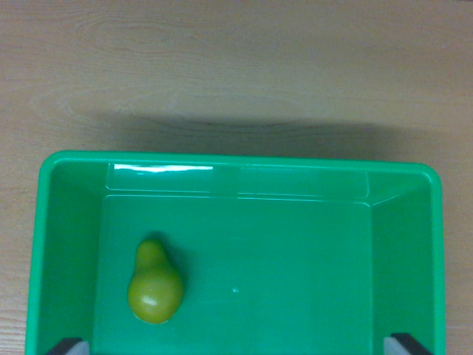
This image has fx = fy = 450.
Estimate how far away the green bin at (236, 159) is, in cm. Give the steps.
Physical size ≈ 39.9 cm
Opposite edges: (32, 253), (443, 253)
Apparent size = 443 - 32 = 411 px
Depth = focal length × physical size / apparent size = 450 × 39.9 / 411 = 43.7 cm
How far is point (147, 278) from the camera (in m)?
0.50
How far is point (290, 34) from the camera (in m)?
0.60
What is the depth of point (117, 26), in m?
0.59
